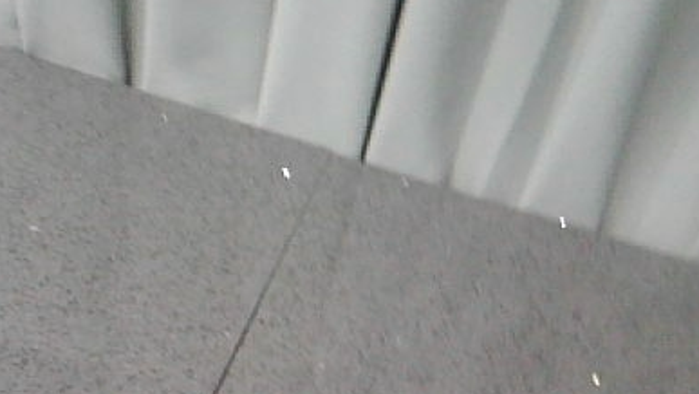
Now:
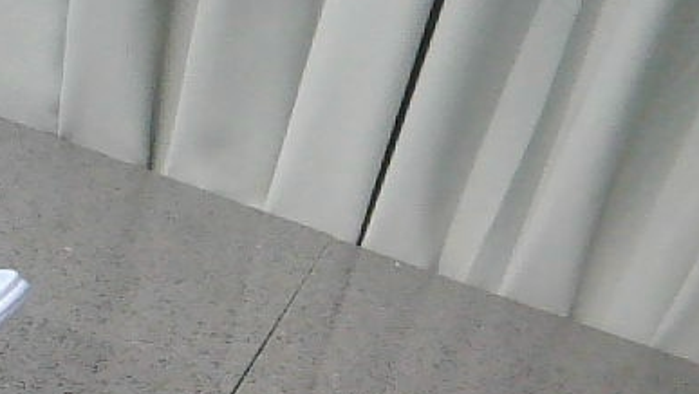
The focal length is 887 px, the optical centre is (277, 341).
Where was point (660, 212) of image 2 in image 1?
out of view
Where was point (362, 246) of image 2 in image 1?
[365, 161]
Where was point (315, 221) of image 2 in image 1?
[313, 135]
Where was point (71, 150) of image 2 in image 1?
[39, 73]
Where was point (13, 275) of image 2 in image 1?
out of view
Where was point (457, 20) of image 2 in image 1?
out of view
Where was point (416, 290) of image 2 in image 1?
[423, 219]
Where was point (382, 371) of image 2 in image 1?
[373, 350]
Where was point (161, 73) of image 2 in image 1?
out of view
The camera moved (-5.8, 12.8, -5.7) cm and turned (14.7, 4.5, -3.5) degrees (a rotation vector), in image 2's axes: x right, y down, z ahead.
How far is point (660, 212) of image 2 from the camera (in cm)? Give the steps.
Match in image 1: out of view, so can't triangulate
Depth ≈ 71.5 cm
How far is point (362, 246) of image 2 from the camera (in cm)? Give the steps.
Match in image 1: (365, 161)
Lens distortion: small
Without the rotation = (365, 161) rotated by (-14.7, -4.5, 3.5) degrees = (297, 395)
Disparity in y = 395 − 246 = 149 px
Pixels from centre = 395 − 341 = 54 px
Depth = (focal length × move down − pixels from centre × move ahead) ÷ disparity = (887 × 12.8 − 54 × (-5.7)) ÷ 149 = (11353.6 − (-307.8)) ÷ 149 = 11661.4 ÷ 149 = 78.3 cm
